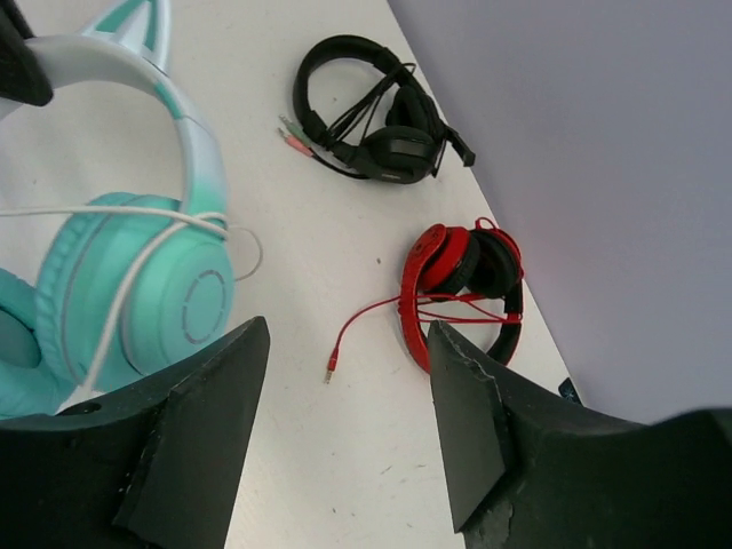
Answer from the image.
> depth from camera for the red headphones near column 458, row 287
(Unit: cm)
48.2 cm
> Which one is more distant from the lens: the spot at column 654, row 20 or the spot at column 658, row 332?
the spot at column 658, row 332
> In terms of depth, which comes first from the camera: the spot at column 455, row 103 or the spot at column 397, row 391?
the spot at column 397, row 391
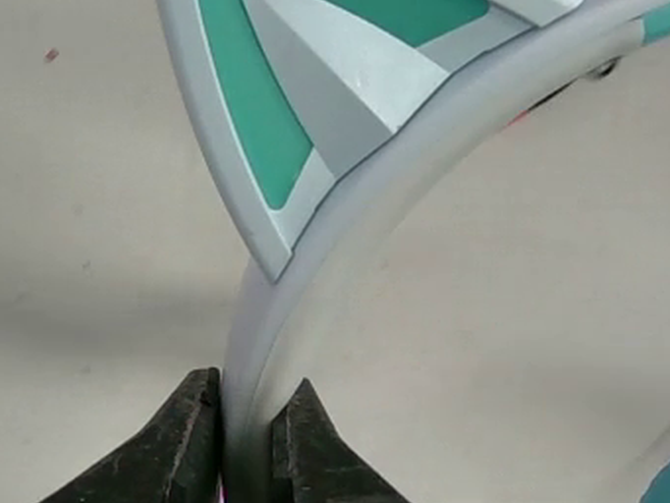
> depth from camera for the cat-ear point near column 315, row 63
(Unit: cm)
10.0 cm
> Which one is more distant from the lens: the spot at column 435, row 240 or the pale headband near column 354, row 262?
the spot at column 435, row 240
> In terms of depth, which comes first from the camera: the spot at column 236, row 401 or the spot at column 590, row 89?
the spot at column 236, row 401
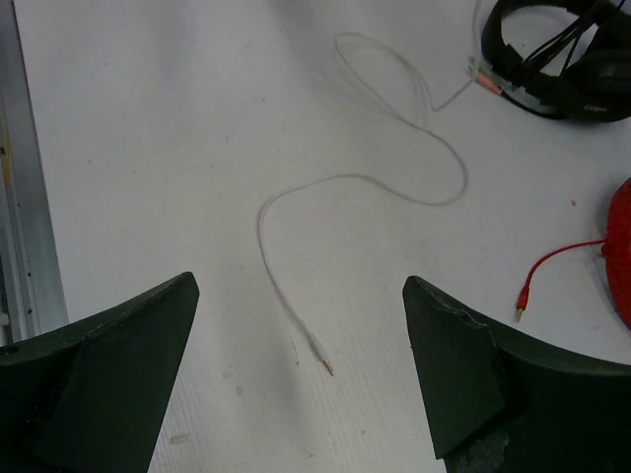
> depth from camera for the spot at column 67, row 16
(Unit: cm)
37.1 cm
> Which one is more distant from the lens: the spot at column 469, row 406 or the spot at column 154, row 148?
the spot at column 154, row 148
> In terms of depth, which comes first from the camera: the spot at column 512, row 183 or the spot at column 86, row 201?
the spot at column 86, row 201
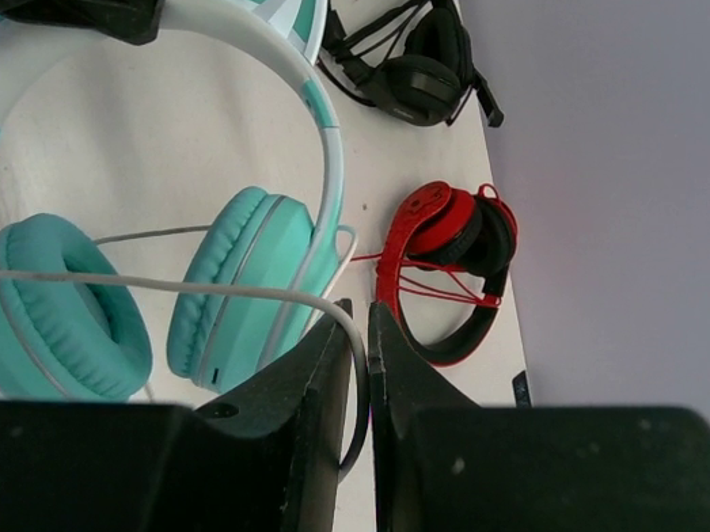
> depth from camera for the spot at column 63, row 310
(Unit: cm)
20.1 cm
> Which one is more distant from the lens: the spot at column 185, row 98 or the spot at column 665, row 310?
the spot at column 665, row 310
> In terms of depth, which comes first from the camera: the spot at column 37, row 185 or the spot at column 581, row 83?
the spot at column 37, row 185
